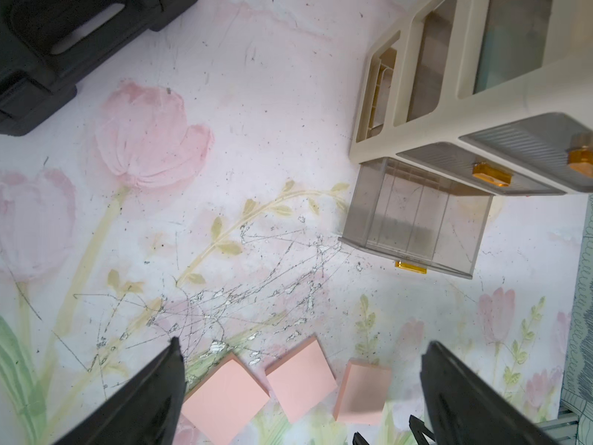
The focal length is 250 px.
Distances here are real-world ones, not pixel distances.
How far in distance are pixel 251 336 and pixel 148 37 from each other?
33.9 centimetres

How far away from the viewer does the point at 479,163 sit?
0.236 metres

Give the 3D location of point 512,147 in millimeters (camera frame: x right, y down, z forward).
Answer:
(174, -57, 194)

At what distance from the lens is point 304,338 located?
34.4 centimetres

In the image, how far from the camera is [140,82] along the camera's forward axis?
267 mm

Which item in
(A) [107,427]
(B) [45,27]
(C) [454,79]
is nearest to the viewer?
(A) [107,427]

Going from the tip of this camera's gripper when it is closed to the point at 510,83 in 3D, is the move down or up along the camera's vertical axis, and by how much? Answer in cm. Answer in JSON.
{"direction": "up", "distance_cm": 13.3}

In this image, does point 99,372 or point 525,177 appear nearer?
point 525,177

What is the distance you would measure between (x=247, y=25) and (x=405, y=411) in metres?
0.572

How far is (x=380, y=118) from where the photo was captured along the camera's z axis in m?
0.323

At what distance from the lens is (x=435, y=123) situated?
20.7 centimetres

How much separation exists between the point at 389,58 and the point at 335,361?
15.52 inches

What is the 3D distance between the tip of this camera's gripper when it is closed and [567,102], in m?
0.188

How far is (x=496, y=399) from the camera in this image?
2.60 inches

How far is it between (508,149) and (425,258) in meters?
0.232

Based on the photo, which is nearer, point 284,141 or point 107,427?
point 107,427

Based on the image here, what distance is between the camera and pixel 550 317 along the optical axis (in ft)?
1.698

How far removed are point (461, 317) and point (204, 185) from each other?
0.466 m

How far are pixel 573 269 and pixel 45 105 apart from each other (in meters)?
0.911

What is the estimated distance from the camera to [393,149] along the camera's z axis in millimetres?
259

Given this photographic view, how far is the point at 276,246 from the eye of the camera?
32.4 centimetres

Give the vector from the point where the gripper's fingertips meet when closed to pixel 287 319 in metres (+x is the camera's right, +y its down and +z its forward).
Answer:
(-0.014, 0.072, 0.238)

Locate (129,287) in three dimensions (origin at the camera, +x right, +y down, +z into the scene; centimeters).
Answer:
(-18.0, 6.6, 27.6)

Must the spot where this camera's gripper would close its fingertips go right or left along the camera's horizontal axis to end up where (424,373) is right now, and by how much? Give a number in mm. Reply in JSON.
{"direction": "right", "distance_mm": 46}

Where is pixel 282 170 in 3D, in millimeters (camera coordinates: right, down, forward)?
(-17, -63, 320)

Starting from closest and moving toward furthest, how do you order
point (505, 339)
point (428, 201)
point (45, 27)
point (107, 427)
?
point (107, 427), point (45, 27), point (428, 201), point (505, 339)

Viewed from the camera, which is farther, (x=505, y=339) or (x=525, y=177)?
(x=505, y=339)
